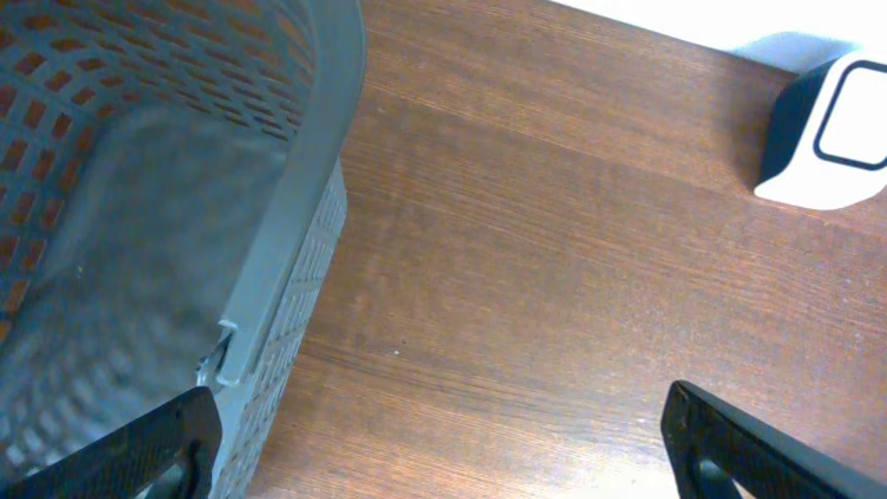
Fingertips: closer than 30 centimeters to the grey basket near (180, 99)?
no

